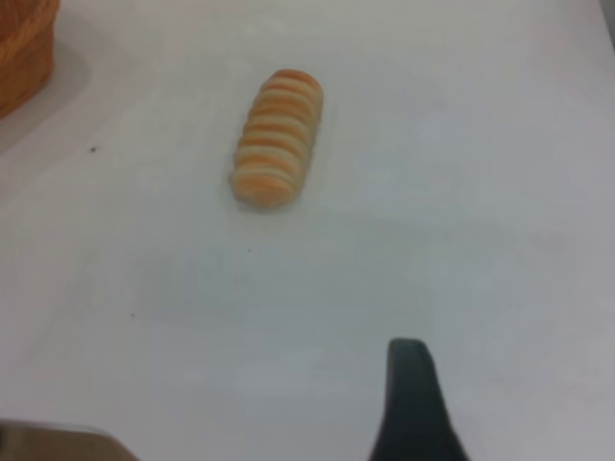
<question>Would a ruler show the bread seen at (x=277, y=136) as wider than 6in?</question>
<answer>No.</answer>
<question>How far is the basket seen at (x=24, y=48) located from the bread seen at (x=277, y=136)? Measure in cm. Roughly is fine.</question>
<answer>22</answer>
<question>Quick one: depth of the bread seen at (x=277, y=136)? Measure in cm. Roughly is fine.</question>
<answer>49</answer>
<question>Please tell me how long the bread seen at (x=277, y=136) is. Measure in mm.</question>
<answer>132</answer>
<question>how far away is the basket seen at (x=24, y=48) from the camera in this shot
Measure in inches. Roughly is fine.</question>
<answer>19</answer>
